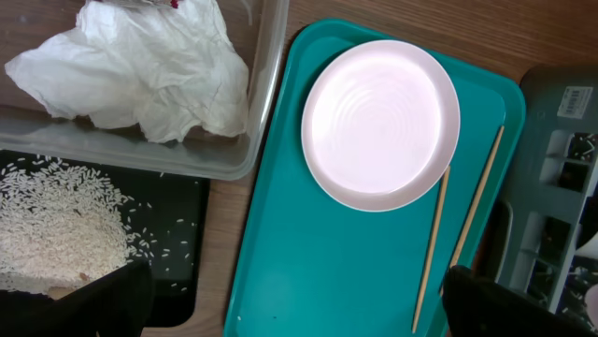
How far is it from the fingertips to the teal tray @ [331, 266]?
29.9 cm
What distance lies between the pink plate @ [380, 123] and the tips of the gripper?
28.1 cm
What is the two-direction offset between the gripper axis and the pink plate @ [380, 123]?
9.2 cm right; 3.2 cm down
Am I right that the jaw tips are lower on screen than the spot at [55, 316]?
no
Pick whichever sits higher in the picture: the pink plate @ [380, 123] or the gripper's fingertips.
the pink plate @ [380, 123]
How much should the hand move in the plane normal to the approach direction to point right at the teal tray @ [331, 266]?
3.9 cm right; 20.3 cm down
